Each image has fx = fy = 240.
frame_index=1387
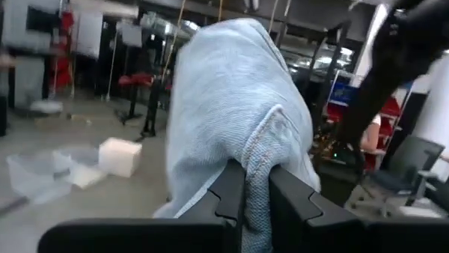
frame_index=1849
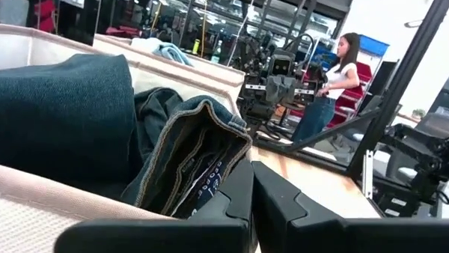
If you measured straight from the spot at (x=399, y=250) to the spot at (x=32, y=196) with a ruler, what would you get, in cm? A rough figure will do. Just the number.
14
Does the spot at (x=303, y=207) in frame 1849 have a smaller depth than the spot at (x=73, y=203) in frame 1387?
yes
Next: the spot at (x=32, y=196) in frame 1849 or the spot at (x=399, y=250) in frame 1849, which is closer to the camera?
spot at (x=399, y=250) in frame 1849
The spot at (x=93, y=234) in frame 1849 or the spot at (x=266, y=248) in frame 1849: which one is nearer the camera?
spot at (x=93, y=234) in frame 1849
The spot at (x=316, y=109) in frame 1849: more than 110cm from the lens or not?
yes
